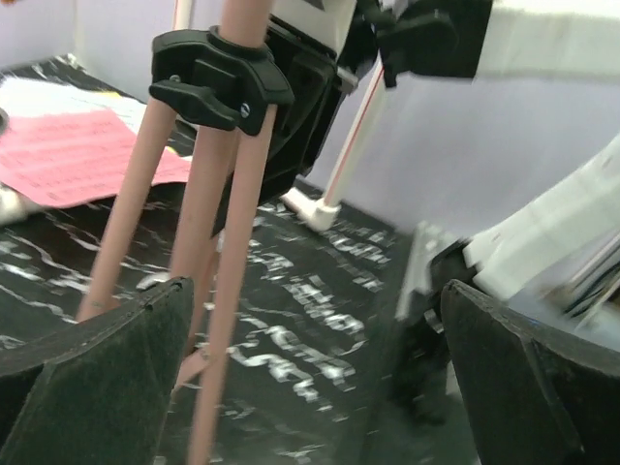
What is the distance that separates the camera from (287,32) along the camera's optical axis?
24.5 centimetres

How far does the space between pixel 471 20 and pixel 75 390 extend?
12.20 inches

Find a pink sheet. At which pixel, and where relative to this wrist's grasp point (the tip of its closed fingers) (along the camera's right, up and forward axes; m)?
[65, 154], offset (-0.338, 0.126, 0.433)

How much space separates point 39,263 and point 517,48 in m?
0.49

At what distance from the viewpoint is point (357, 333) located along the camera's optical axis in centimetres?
52.4

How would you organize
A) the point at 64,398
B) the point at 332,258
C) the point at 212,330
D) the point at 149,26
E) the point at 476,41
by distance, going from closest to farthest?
the point at 64,398, the point at 212,330, the point at 476,41, the point at 332,258, the point at 149,26

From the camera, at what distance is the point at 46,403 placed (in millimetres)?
71

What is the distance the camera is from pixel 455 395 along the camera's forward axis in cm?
49.9

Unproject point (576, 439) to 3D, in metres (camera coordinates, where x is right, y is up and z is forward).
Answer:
(0.046, -0.035, 0.069)

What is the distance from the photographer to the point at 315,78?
0.820 feet

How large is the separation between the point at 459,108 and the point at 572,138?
0.17m

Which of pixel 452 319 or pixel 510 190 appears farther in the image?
pixel 510 190

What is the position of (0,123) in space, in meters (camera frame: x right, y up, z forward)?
(-0.271, 0.095, 0.372)

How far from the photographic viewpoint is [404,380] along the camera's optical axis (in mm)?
487

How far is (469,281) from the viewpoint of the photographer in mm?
429

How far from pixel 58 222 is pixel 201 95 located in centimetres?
41.0

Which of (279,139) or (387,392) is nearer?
(279,139)

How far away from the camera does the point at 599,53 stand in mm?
296
